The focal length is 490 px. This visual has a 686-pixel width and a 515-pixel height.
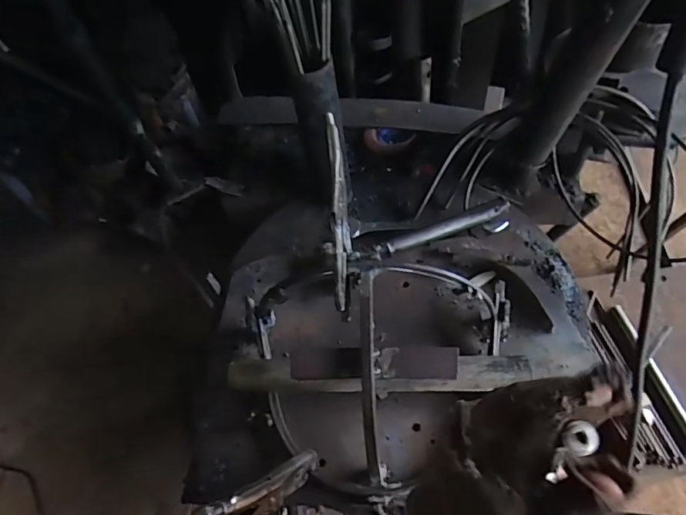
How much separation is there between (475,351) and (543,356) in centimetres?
6.8

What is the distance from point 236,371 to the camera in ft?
1.583

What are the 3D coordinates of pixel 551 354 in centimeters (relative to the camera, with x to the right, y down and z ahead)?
(21.4, 10.0, 50.4)

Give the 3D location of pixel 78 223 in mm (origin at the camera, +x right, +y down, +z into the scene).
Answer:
(-876, -111, 1623)

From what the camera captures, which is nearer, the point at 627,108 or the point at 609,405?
the point at 609,405

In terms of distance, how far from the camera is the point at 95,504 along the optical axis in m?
1.329

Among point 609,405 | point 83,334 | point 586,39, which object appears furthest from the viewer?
point 83,334

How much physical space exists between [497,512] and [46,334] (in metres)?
1.597

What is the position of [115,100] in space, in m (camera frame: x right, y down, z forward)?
(-0.578, -0.398, 1.245)

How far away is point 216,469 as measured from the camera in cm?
48.0

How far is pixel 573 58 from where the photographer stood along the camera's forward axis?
1.691 ft

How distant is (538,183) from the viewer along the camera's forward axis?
0.667m

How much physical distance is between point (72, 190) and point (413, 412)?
60.59 inches

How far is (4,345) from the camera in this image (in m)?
1.449

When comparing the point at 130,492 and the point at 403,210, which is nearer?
the point at 403,210

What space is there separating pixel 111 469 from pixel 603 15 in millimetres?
1534

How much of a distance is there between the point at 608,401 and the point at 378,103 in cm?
50.7

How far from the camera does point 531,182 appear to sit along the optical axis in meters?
0.653

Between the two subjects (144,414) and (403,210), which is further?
(144,414)

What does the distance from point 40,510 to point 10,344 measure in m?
0.480

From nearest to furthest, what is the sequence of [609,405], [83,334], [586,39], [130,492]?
[609,405] < [586,39] < [130,492] < [83,334]

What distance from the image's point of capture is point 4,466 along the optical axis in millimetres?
1341

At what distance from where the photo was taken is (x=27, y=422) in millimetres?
1386
